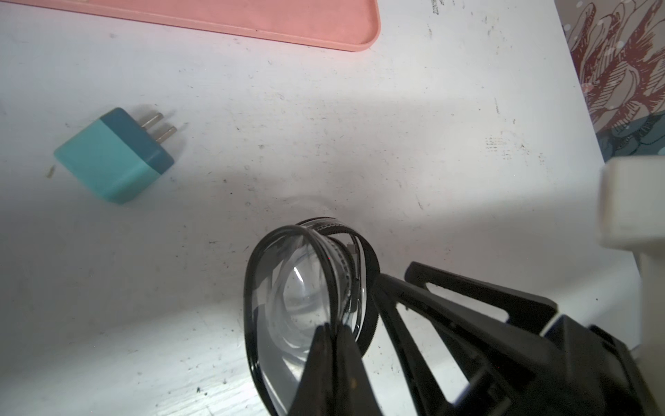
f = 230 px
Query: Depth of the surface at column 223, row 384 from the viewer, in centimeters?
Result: 16.6cm
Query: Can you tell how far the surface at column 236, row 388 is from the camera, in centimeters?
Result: 16.8cm
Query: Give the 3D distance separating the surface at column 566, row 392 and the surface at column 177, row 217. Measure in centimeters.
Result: 21.9cm
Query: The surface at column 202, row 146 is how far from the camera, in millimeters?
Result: 189mm
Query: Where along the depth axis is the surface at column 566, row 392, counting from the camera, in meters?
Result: 0.073m
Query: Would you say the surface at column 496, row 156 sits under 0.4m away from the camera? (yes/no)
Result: Yes
